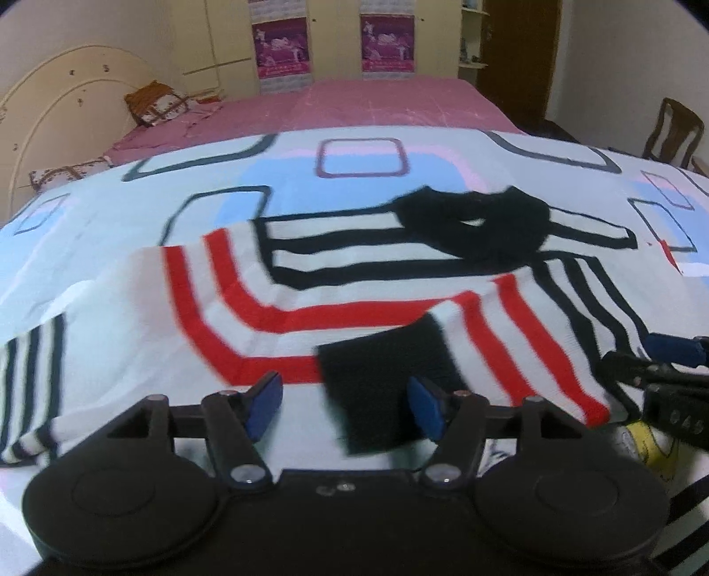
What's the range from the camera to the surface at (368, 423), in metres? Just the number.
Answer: 0.160
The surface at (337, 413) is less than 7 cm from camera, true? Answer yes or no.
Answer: no
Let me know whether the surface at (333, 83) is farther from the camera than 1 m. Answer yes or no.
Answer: yes
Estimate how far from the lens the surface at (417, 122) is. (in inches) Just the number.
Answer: 40.9
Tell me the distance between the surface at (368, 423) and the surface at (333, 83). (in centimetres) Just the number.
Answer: 186.4
